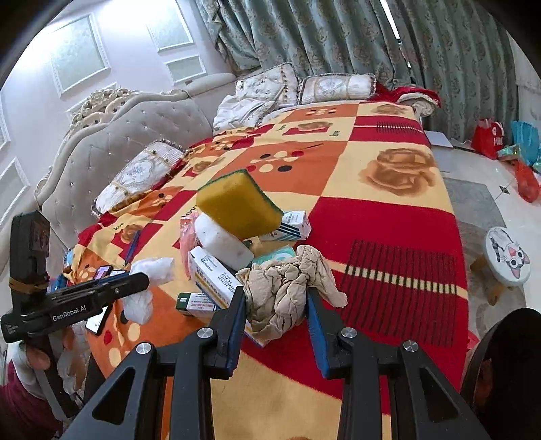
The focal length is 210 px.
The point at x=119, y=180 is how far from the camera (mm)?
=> About 901 mm.
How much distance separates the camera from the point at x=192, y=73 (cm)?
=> About 147.7 cm.
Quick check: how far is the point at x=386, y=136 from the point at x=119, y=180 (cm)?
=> About 124.2 cm.
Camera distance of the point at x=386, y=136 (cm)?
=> About 44.9 cm.
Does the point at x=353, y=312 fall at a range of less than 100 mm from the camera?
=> No.
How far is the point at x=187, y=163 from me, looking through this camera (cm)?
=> About 107.1 cm.
